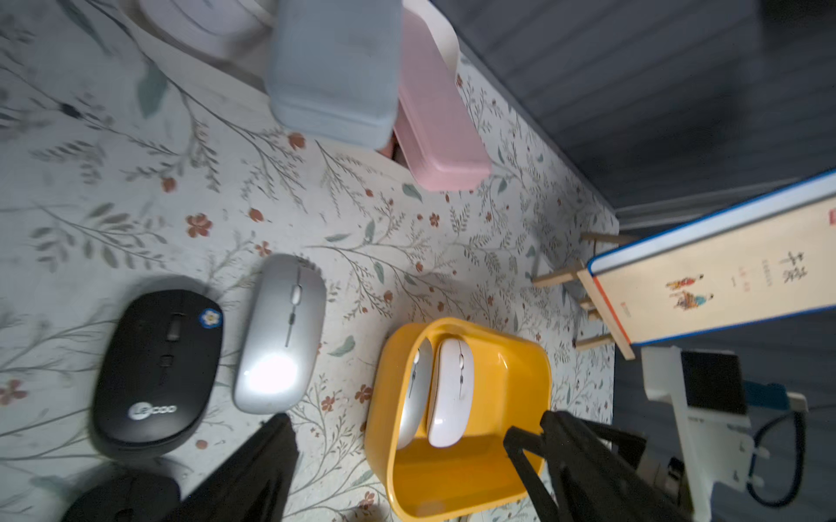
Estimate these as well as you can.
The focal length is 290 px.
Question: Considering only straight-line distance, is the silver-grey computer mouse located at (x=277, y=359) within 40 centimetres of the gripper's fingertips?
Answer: yes

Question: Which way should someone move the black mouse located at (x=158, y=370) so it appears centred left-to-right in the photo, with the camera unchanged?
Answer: right

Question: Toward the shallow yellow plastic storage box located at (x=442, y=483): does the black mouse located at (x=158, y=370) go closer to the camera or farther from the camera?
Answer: farther

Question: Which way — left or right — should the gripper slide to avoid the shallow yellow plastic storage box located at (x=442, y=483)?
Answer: left

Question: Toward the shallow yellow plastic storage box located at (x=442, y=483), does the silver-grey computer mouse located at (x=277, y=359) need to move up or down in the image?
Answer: down

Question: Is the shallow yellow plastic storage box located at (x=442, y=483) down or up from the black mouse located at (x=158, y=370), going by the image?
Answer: down

